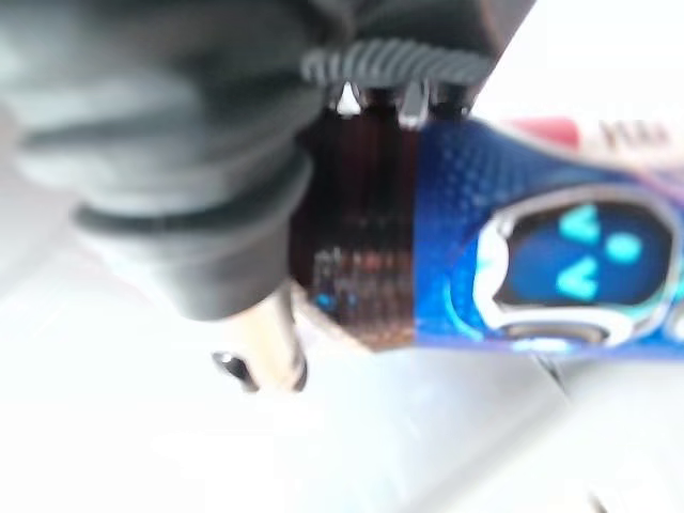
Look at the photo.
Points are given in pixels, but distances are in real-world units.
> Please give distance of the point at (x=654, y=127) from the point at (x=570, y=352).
6.5 centimetres.
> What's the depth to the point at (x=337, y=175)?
9.3 centimetres.
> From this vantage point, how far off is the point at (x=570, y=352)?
10.4 centimetres.
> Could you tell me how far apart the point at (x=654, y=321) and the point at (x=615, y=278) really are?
1.9 centimetres.
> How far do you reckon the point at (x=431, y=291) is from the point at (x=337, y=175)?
4.2 centimetres.
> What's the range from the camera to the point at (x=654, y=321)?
9.3 centimetres.
